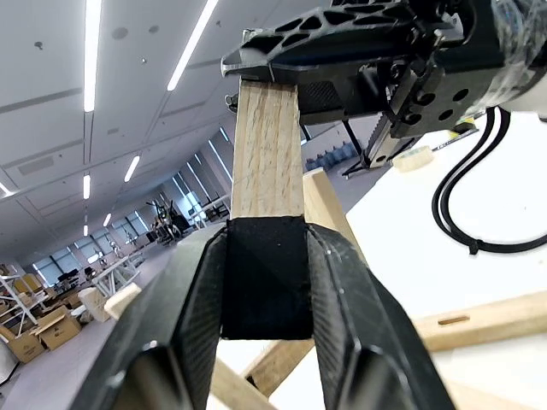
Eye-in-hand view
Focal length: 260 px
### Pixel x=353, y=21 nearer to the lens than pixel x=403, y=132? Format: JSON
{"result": true}

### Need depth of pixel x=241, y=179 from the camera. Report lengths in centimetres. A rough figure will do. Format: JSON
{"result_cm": 10}

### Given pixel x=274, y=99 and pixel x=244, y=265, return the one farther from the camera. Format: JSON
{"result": "pixel x=274, y=99"}

